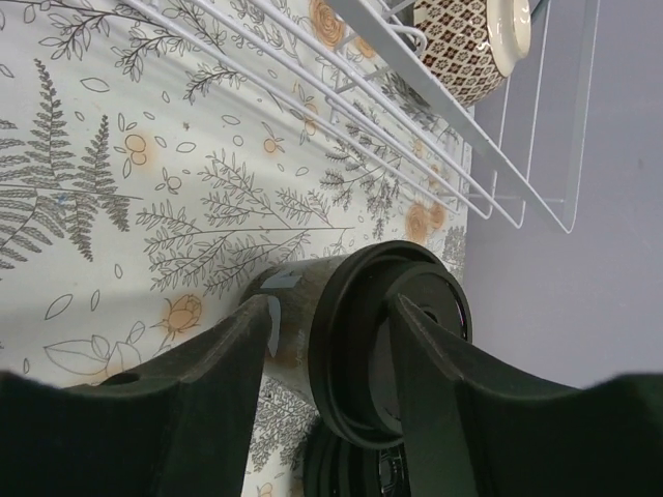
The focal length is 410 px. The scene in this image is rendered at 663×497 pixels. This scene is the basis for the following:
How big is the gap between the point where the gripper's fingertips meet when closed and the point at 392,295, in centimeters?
2.4

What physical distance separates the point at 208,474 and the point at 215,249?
0.490 feet

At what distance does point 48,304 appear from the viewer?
16.0cm

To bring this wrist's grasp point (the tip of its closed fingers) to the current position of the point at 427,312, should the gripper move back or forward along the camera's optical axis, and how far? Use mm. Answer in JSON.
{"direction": "forward", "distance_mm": 22}

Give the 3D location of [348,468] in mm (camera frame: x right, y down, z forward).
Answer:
(10, 129, 243)

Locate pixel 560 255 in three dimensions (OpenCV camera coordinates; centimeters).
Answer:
(24.7, 0.2, 43.6)

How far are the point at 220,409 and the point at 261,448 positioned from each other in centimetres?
18.5

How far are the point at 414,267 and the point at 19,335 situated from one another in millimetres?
155

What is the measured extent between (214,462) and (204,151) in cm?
16.2

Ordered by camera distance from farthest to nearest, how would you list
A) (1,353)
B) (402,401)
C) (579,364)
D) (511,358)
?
(511,358) → (579,364) → (1,353) → (402,401)

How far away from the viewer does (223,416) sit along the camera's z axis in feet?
0.289

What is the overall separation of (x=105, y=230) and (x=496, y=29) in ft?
0.952

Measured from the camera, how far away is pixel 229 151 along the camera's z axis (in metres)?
0.219

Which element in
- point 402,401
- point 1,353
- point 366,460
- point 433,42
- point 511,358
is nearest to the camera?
point 402,401

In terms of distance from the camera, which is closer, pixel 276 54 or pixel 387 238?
pixel 276 54

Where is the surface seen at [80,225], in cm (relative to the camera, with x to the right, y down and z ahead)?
(-10.4, -1.2, 16.7)

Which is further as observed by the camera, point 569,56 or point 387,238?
point 569,56

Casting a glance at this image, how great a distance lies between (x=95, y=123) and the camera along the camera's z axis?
16.9 cm

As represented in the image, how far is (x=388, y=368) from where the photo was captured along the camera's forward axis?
153 millimetres

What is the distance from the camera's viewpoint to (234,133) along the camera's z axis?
220 mm

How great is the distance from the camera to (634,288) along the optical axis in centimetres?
39.6

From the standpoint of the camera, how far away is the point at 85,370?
0.563ft

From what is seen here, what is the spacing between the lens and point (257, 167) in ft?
0.765

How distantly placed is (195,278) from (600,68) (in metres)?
0.459

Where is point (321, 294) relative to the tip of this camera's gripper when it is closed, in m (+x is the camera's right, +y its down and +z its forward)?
(-0.003, -0.003, 0.011)

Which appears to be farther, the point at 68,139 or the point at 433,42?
the point at 433,42

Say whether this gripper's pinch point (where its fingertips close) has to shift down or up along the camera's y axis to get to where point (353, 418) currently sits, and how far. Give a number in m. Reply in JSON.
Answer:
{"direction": "down", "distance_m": 0.045}
